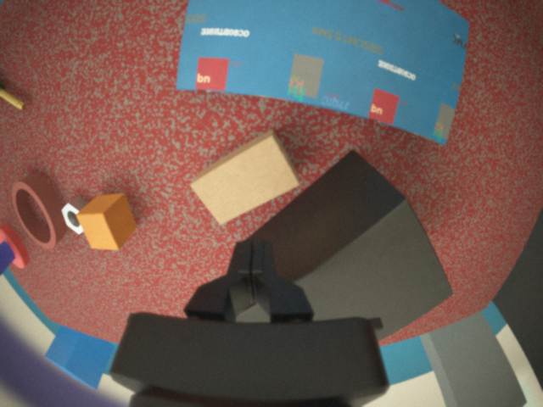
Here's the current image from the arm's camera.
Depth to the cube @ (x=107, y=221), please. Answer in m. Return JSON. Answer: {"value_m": 0.149}
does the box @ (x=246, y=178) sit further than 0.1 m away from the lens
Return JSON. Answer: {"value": true}
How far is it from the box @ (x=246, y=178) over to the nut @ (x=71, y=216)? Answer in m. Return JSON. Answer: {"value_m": 0.202}
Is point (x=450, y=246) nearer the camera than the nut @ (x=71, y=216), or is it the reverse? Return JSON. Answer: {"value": "nut @ (x=71, y=216)"}
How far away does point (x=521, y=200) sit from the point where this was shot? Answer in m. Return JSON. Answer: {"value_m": 0.178}
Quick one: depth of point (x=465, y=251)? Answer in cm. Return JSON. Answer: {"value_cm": 21.4}
